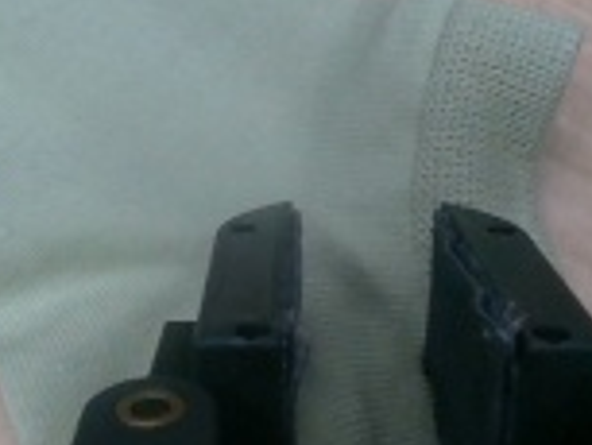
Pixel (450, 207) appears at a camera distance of 9 centimeters.
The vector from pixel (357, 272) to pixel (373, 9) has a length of 5 centimeters.
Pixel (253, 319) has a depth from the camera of 7 centimeters.
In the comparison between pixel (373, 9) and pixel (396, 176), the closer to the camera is pixel (396, 176).
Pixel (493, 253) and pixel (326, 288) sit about 2 centimeters from each other.
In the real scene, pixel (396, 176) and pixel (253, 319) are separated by 3 centimeters, point to point.
